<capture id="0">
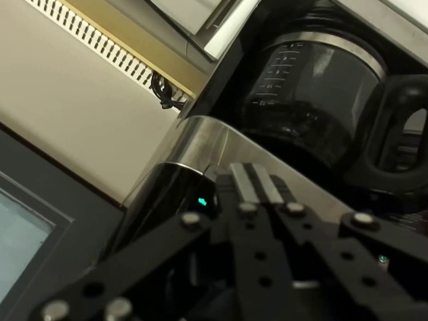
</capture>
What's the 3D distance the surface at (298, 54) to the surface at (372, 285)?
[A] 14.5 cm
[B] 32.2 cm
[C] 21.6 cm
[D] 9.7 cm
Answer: B
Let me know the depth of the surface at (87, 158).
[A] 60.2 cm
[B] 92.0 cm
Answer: A
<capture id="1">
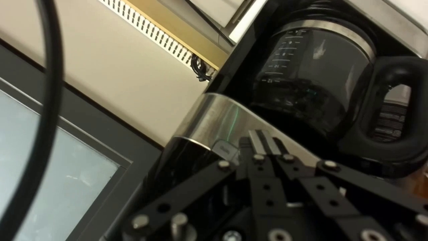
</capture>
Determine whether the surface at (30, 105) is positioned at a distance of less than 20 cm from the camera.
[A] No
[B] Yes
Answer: A
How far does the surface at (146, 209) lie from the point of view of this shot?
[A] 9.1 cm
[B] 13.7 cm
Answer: A
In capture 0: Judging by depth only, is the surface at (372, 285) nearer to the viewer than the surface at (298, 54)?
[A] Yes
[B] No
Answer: A
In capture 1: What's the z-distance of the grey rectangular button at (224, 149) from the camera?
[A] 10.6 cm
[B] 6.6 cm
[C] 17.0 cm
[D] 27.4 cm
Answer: C
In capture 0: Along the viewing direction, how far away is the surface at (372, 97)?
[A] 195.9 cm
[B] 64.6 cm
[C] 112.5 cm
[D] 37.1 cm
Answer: D
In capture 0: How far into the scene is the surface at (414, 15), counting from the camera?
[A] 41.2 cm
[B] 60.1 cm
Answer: A
